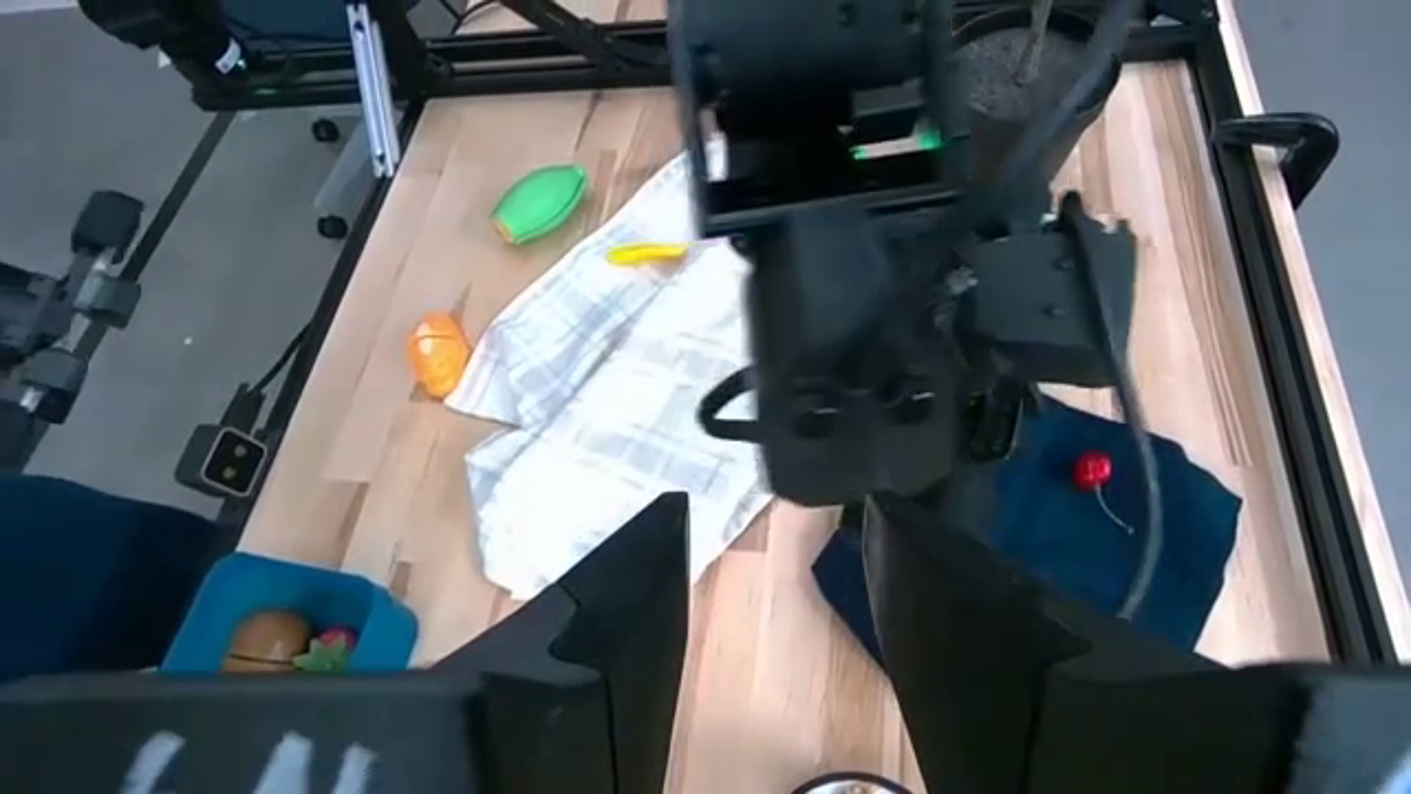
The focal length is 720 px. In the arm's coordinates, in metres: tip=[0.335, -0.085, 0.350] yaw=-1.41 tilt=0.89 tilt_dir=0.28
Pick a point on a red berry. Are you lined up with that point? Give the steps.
Red berry: at (1094, 464)
Where the gripper would land if lowered vertically: (828, 734)
Offset right in the picture ≈ 0.177 m
Offset up in the picture ≈ 0.149 m
Picture right, in the arm's axes = (cos(yaw), sin(yaw)) = (cos(-1.41), sin(-1.41)) = (0.160, -0.987)
Picture up, in the arm's axes = (-sin(yaw), cos(yaw)) = (0.987, 0.160)
Move = offset right × picture right + offset up × picture up = 0.177 × (0.160, -0.987) + 0.149 × (0.987, 0.160) = (0.175, -0.151) m
Goal = tip + move = (0.335, -0.085) + (0.175, -0.151) = (0.510, -0.236) m
Length of the move = √(0.175² + (-0.151)²) = 0.231 m
Lined up (within 0.02 m)? 0.231 ≥ 0.02, so no
